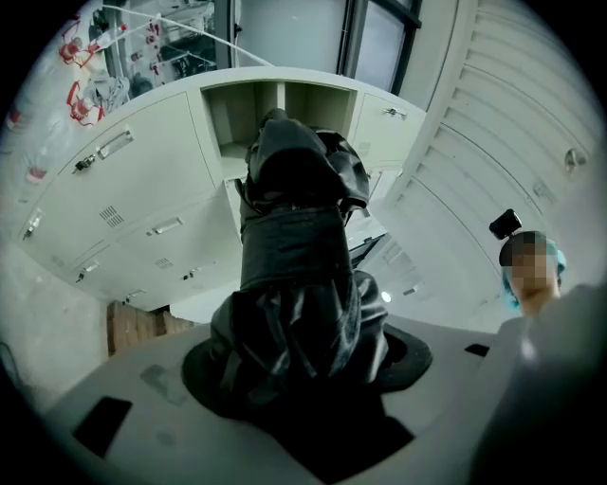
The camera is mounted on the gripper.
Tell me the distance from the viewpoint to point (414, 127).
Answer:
47.6 cm
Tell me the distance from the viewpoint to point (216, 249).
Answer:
50.3 cm
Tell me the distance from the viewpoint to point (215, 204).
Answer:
38.1 cm
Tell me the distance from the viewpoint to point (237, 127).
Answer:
53.1 cm
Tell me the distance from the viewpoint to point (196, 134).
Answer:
22.7 cm
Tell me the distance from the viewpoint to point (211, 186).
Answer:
33.8 cm
